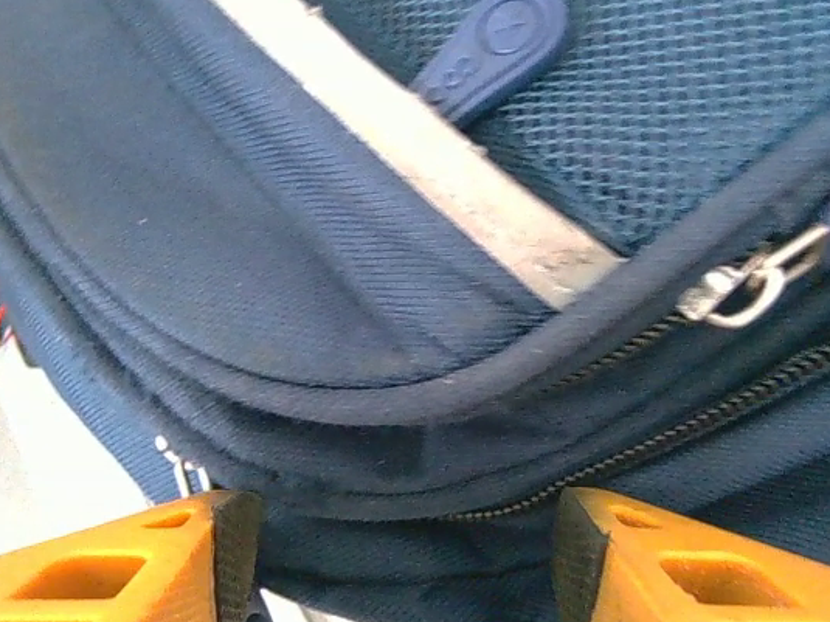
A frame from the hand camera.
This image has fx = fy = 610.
Prompt: Work out how the tool tip must move in its own frame to touch the backpack @ (407, 328).
Response: The backpack @ (407, 328) is 1 mm to the left, 35 mm up and 1 mm forward.

